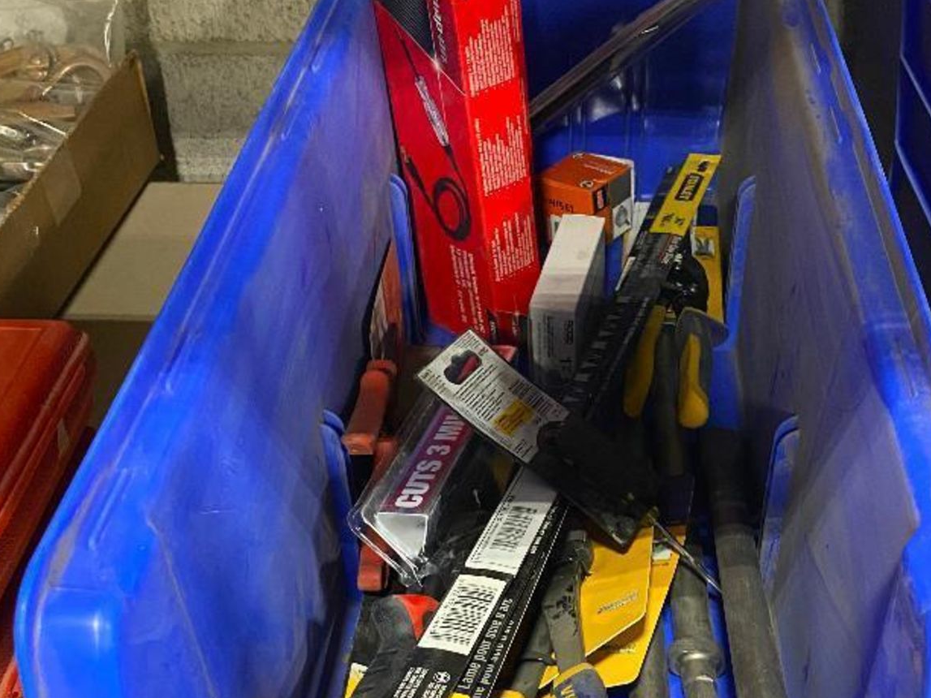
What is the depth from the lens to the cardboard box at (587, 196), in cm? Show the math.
Edges: (539, 196), (635, 196)
Physical size across the line of sight ~ 6.6 cm
Size in pixels = 635 - 539 = 96 px
Focal length ~ 1190 px
Distance from the camera = focal length * physical size / size in pixels = 1190 * 6.6 / 96 = 81.8 cm
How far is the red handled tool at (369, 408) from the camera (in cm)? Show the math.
Edges: (384, 359), (356, 457)
Physical size across the line of sight ~ 5.3 cm
Size in pixels = sqrt((384 - 356)**2 + (457 - 359)**2) = 102 px
Distance from the camera = focal length * physical size / size in pixels = 1190 * 5.3 / 102 = 61.8 cm
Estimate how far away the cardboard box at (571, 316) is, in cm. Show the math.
Edges: (597, 217), (538, 384)
Physical size across the line of sight ~ 10.7 cm
Size in pixels = sqrt((597 - 538)**2 + (384 - 217)**2) = 177 px
Distance from the camera = focal length * physical size / size in pixels = 1190 * 10.7 / 177 = 71.9 cm
